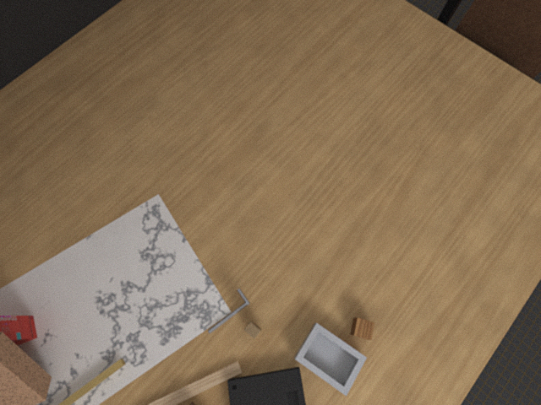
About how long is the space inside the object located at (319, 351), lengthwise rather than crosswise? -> approx. 6.7 cm
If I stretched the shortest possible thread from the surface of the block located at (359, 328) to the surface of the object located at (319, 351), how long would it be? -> approx. 1.6 cm
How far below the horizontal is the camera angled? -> approx. 72 deg
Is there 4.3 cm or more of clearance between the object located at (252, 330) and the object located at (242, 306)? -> no
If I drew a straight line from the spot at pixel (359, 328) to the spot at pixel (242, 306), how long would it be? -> approx. 17.7 cm
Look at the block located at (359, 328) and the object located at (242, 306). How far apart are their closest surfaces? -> approx. 15.9 cm
